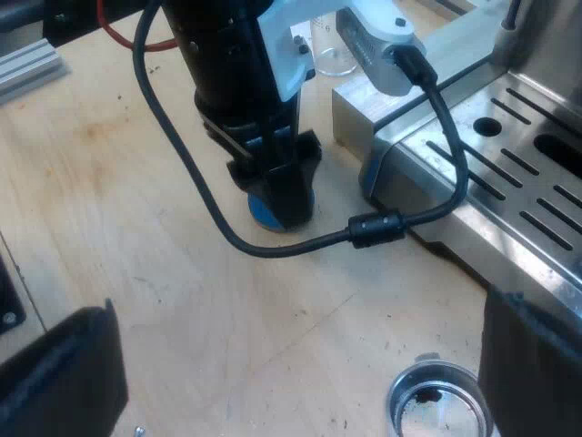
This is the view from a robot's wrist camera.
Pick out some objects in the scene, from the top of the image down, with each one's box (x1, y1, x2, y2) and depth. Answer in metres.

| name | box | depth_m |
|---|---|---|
| silver espresso machine | [333, 0, 582, 330] | 0.414 |
| small metal screw | [3, 312, 16, 325] | 0.387 |

